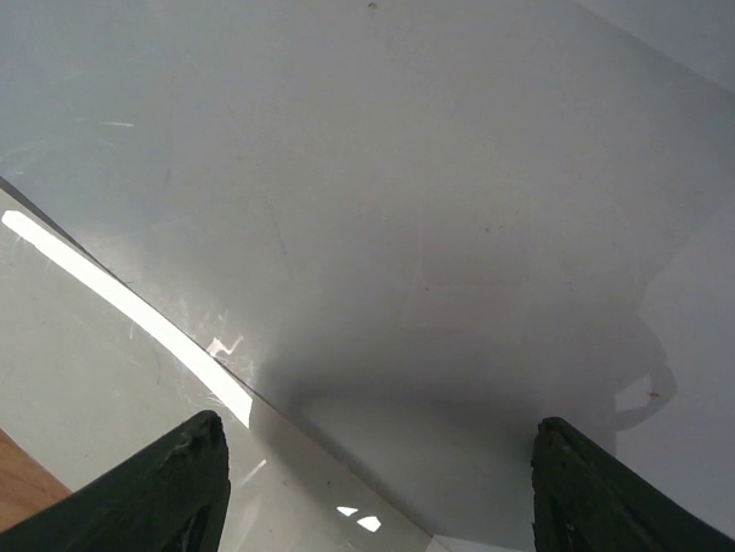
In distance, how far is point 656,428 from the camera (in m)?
0.096

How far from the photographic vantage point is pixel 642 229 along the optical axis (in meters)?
0.093

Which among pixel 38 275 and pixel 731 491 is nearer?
pixel 731 491

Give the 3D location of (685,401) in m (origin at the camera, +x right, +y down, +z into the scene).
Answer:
(0.065, 0.026, 0.095)

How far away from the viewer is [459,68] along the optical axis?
0.318 feet

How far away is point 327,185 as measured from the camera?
0.104 m

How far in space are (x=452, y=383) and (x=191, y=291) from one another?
64 millimetres

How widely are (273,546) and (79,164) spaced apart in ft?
0.340

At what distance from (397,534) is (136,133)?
0.111 meters

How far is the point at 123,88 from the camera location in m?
0.111

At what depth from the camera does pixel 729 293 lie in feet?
0.301

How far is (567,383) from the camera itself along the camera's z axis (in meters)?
0.099

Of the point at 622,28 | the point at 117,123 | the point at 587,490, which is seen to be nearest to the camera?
the point at 587,490

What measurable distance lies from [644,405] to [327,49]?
0.100 m

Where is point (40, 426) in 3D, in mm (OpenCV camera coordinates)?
(-86, 39, 125)

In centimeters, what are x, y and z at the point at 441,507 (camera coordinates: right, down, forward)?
(1.7, 5.2, 10.6)

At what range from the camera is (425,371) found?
104 mm

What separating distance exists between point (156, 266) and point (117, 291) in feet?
0.041

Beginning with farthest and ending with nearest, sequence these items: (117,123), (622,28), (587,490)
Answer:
1. (117,123)
2. (622,28)
3. (587,490)

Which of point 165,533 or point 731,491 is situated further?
point 731,491

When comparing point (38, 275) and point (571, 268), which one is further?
point (38, 275)

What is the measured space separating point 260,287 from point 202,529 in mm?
49

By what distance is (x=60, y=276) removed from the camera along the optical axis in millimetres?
120
